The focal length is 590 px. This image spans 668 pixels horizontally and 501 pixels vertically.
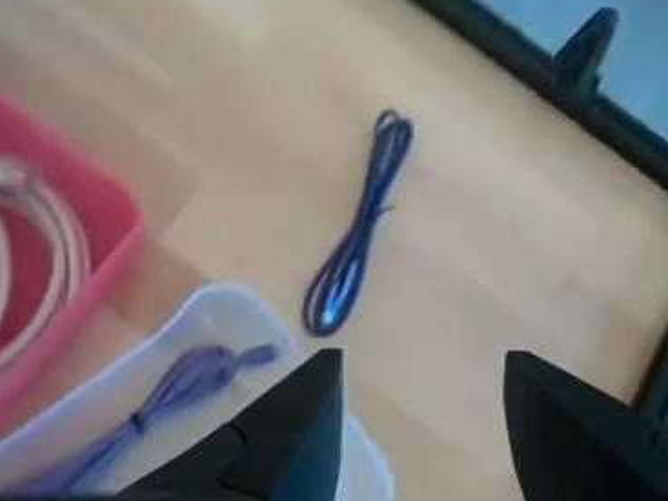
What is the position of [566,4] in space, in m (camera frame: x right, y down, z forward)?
(0.594, -0.625, 1.482)

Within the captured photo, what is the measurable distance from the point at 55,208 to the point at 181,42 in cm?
13.3

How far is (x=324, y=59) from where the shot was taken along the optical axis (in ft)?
1.32

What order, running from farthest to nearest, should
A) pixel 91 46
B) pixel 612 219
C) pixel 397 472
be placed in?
pixel 612 219 → pixel 91 46 → pixel 397 472

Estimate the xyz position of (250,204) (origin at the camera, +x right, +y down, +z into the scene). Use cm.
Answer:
(-5.1, -2.8, 37.4)

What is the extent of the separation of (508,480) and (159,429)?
214 mm

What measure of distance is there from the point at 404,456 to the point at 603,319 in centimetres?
16.7

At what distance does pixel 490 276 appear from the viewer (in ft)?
1.27

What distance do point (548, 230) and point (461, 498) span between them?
187 millimetres

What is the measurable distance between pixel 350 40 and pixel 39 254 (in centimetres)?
23.7

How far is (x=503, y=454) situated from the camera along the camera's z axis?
36.3cm

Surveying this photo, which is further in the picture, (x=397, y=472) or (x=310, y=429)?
(x=397, y=472)

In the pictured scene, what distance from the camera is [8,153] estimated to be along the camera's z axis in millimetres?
342

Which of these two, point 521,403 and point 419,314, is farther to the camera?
point 419,314

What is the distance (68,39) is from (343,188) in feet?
0.63

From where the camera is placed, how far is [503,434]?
36.6 cm

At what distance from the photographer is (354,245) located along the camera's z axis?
36.9 cm

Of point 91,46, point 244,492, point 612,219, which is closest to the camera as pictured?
point 244,492

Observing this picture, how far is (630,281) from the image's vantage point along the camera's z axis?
0.40m

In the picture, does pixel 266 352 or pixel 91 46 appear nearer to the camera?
pixel 266 352

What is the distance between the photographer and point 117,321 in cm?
34.7

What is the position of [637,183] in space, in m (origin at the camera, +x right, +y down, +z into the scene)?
(0.224, -0.050, 0.420)

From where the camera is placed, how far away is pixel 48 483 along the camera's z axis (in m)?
0.31
